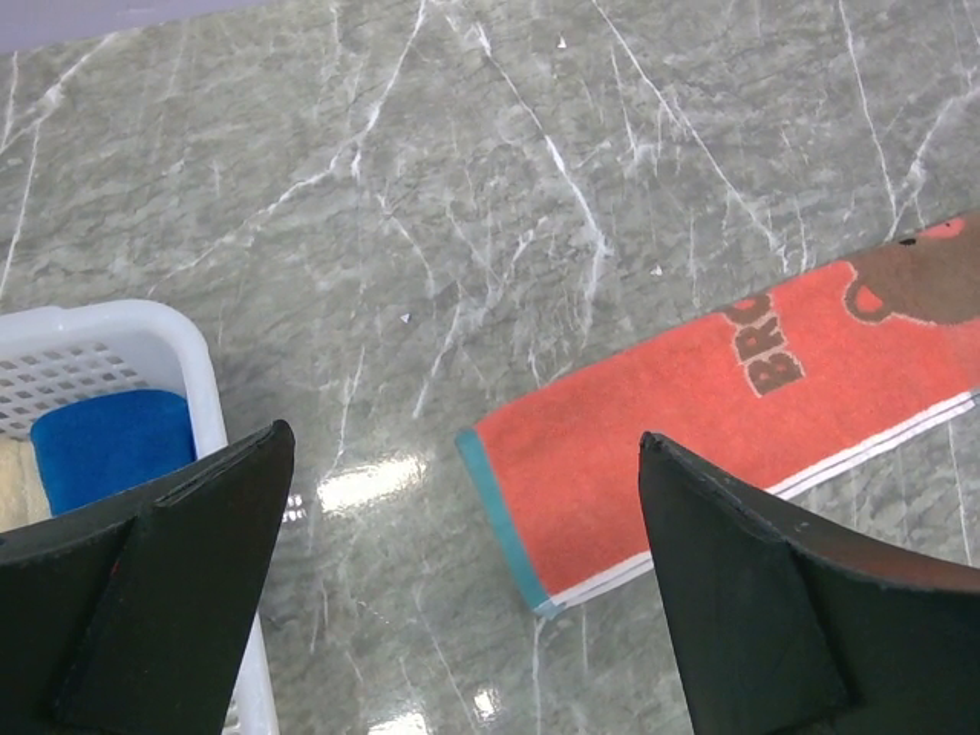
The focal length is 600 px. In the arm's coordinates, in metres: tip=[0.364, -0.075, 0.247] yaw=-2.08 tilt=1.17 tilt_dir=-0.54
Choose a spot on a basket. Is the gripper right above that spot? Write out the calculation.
Basket: at (63, 356)
Going straight down, the gripper lands at: (448, 505)
Error right in the image ≈ -0.188 m
Error up in the image ≈ 0.060 m
Image right, in the arm's axes = (cos(yaw), sin(yaw)) = (cos(-2.08), sin(-2.08)) = (-0.487, -0.873)
Image up, in the arm's axes = (-sin(yaw), cos(yaw)) = (0.873, -0.487)
Move = error right * image right + error up * image up = -0.188 * (-0.487, -0.873) + 0.060 * (0.873, -0.487) = (0.144, 0.135) m
Target = tip + move = (0.364, -0.075) + (0.144, 0.135) = (0.508, 0.060) m
Distance to move = sqrt(0.144^2 + 0.135^2) = 0.197 m
Lined up (within 0.02 m)? 0.197 >= 0.02, so no
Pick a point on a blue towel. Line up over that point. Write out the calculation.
Blue towel: at (103, 444)
Going straight down, the gripper lands at: (448, 505)
Error right in the image ≈ -0.176 m
Error up in the image ≈ 0.022 m
Image right, in the arm's axes = (cos(yaw), sin(yaw)) = (cos(-2.08), sin(-2.08)) = (-0.487, -0.873)
Image up, in the arm's axes = (-sin(yaw), cos(yaw)) = (0.873, -0.487)
Move = error right * image right + error up * image up = -0.176 * (-0.487, -0.873) + 0.022 * (0.873, -0.487) = (0.105, 0.143) m
Target = tip + move = (0.364, -0.075) + (0.105, 0.143) = (0.469, 0.068) m
Distance to move = sqrt(0.105^2 + 0.143^2) = 0.177 m
Lined up before moving (within 0.02 m)? 0.177 >= 0.02, so no
